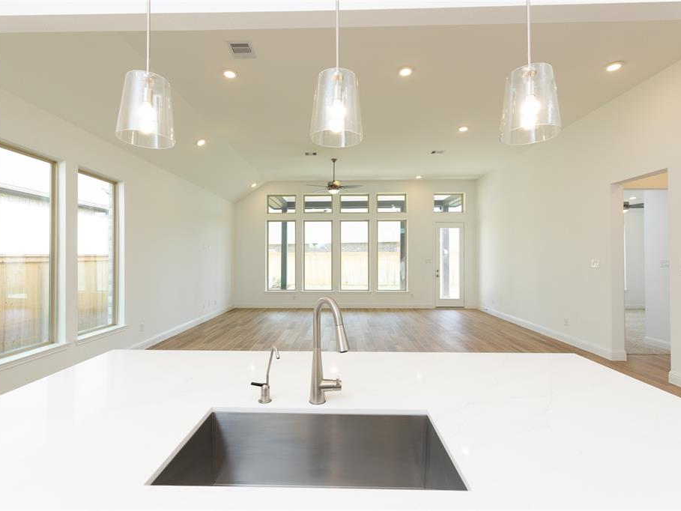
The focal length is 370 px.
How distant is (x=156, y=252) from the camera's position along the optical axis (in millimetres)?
5411

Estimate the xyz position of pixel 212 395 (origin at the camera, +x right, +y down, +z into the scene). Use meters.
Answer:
(-0.43, 0.46, 1.24)

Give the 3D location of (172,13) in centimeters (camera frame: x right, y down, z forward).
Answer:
(-78, -113, 174)

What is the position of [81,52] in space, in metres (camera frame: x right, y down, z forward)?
(-2.11, -1.66, 3.03)

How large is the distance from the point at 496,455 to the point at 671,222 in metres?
4.12

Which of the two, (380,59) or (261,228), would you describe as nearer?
(380,59)

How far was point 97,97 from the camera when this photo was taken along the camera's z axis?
3.59 metres

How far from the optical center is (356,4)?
5.59 feet

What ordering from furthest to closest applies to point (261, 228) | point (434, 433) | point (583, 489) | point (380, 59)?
point (261, 228), point (380, 59), point (434, 433), point (583, 489)

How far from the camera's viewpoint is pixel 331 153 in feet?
21.9

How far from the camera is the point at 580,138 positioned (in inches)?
196

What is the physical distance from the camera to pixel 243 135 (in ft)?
18.5

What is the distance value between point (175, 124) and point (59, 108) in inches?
50.7

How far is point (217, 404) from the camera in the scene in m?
1.16

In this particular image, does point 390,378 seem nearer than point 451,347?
Yes

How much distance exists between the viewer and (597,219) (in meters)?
4.69

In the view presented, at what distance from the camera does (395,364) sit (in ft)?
5.29

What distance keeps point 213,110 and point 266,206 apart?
4658mm

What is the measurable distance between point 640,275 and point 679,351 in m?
6.69

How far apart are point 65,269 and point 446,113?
473 centimetres

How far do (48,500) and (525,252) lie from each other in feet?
22.8

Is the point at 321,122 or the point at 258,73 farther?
the point at 258,73

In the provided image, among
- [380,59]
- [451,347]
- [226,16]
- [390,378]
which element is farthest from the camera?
[451,347]
